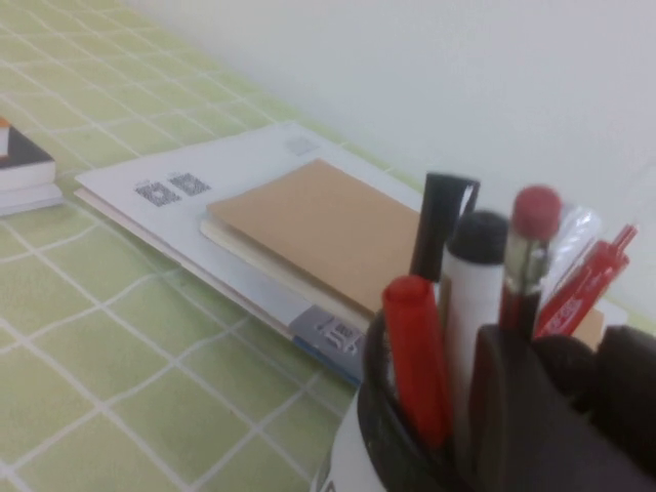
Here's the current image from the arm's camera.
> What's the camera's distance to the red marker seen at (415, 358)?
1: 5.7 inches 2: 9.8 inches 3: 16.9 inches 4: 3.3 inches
1
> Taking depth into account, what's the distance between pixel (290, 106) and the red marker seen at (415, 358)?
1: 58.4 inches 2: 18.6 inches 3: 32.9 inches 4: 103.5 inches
2
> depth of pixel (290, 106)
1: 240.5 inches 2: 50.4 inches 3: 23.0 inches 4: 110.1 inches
3
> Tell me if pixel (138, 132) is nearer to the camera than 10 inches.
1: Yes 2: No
2
